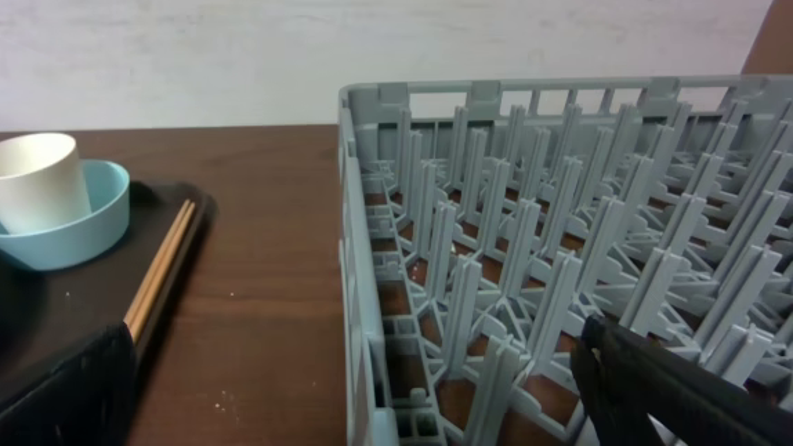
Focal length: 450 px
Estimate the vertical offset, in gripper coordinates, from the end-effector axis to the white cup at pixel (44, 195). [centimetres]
Go 6.7 cm down.
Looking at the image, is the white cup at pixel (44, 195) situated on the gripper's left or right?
Hmm, left.
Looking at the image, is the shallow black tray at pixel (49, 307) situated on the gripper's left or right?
Hmm, left.
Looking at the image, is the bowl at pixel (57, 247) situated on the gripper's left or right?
Hmm, left.
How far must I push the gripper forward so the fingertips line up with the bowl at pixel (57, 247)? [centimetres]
Approximately 22.3 cm.
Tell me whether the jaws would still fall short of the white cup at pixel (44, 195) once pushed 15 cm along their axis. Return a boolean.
true
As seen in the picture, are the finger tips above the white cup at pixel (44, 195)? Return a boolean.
False.
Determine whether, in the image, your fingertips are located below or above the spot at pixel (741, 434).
In the image, the fingertips are above the spot at pixel (741, 434).
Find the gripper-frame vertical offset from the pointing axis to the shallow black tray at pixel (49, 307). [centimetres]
It's 13.8 cm down in the gripper's frame.
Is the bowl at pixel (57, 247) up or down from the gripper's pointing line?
You'd move down.
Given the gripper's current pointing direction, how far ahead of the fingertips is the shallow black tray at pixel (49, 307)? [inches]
Roughly 7.4 in.
